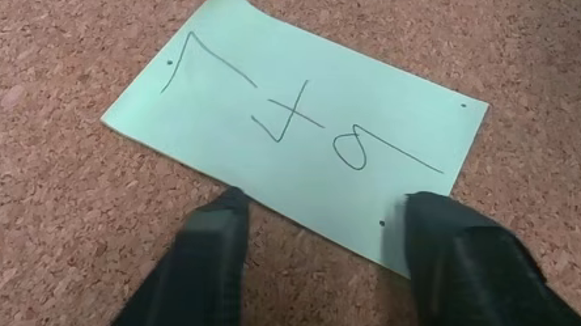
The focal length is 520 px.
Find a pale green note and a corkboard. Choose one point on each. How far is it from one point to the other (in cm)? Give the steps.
Pale green note: at (325, 131), depth ≈ 11.8 cm
Corkboard: at (18, 219), depth ≈ 10.5 cm
Offset in the image plane ≈ 6.6 cm
Depth offset = 11.8 - 10.5 = 1.3 cm
Straight-line distance = √(offset in the image plane² + depth offset²) = √(6.6² + 1.3²) = 6.7 cm
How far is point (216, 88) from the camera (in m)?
0.124
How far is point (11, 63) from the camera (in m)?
0.127
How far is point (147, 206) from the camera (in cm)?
10.7
